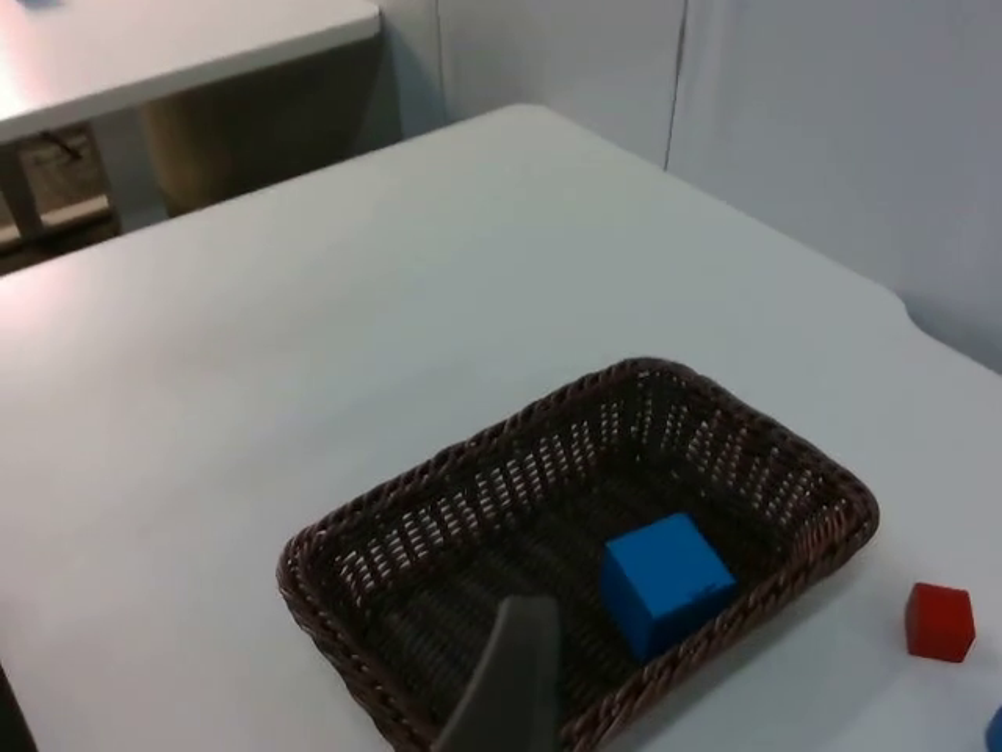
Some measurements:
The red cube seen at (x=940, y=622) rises 29 mm from the work surface.
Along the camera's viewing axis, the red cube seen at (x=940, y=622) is 517 mm out.
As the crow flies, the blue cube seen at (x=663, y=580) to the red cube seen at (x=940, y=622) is 157 mm.
